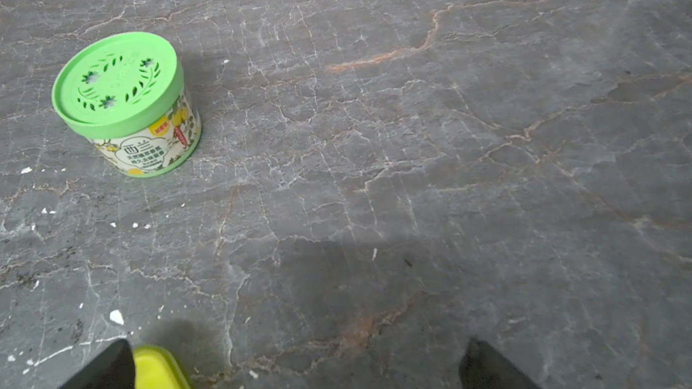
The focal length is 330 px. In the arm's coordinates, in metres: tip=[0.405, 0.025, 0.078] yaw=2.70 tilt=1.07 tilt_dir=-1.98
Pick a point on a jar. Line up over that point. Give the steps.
Jar: pixel (118, 93)
Where the gripper would land: (315, 377)
Offset right in the picture ≈ -0.104 m
Offset up in the picture ≈ 0.120 m
Picture right, in the arm's axes = (cos(yaw), sin(yaw)) = (cos(2.70), sin(2.70)) = (-0.904, 0.427)
Picture up, in the arm's axes = (-sin(yaw), cos(yaw)) = (-0.427, -0.904)
Move = offset right × picture right + offset up × picture up = -0.104 × (-0.904, 0.427) + 0.120 × (-0.427, -0.904) = (0.043, -0.153) m
New position = tip + move = (0.405, 0.025) + (0.043, -0.153) = (0.448, -0.128) m
Distance to move = √(0.043² + (-0.153)²) = 0.159 m
Already lined up (within 0.02 m)? 0.159 ≥ 0.02, so no
